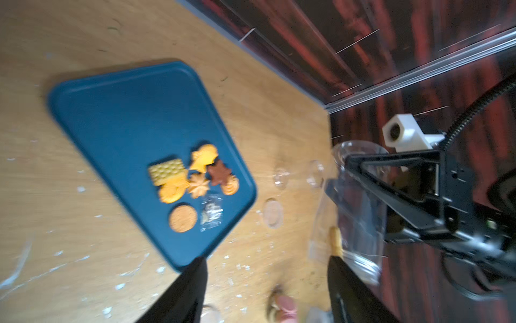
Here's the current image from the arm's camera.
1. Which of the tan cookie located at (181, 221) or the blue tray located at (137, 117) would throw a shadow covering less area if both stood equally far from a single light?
the tan cookie
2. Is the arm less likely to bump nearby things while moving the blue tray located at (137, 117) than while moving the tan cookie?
no
